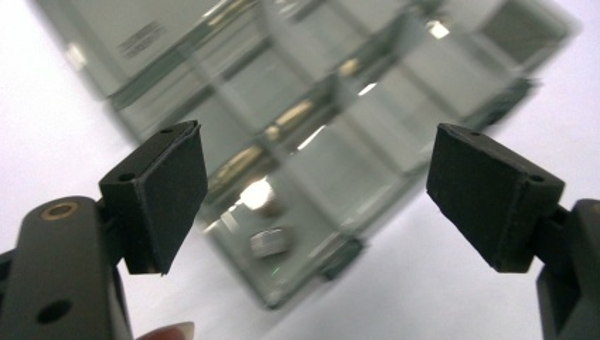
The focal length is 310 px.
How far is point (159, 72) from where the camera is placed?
0.534ft

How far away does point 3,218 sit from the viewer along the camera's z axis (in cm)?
18.4

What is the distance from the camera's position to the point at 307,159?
0.183m

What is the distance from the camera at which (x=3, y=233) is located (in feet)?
0.600

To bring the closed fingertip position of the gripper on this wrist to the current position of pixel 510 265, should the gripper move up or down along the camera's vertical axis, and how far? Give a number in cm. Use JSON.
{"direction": "down", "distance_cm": 2.9}

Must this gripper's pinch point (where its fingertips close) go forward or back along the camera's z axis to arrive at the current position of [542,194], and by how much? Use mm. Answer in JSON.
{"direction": "back", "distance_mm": 38}

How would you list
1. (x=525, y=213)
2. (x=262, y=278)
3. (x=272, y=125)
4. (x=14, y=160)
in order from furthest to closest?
1. (x=14, y=160)
2. (x=262, y=278)
3. (x=272, y=125)
4. (x=525, y=213)

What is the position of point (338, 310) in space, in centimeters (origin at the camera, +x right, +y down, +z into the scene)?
(2.1, 7.6, 16.7)

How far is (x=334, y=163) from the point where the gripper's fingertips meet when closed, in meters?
0.075

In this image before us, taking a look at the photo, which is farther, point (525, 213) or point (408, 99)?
point (408, 99)

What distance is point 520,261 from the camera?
3.03 inches

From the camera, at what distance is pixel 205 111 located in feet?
0.628

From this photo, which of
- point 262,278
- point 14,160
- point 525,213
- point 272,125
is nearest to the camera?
point 525,213

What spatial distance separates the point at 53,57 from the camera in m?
0.205

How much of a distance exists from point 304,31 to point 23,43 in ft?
0.628

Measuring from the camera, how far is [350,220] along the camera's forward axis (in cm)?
17.5

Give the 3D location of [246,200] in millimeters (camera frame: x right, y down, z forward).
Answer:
(-31, 18, 179)

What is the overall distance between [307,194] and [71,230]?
0.417ft

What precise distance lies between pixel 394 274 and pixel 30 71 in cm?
26.4

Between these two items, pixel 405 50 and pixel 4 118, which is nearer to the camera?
pixel 405 50

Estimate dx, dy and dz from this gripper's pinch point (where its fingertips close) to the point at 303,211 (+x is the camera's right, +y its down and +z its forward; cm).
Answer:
(-0.3, 2.8, 6.9)

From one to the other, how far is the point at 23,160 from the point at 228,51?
0.479 feet

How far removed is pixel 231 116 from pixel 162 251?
0.125 m

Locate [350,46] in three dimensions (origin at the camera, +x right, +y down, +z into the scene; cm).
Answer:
(3.2, -7.9, 19.6)

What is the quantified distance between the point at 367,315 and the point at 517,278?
8.4 centimetres

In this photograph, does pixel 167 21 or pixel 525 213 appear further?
pixel 167 21

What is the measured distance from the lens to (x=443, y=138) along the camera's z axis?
0.320ft
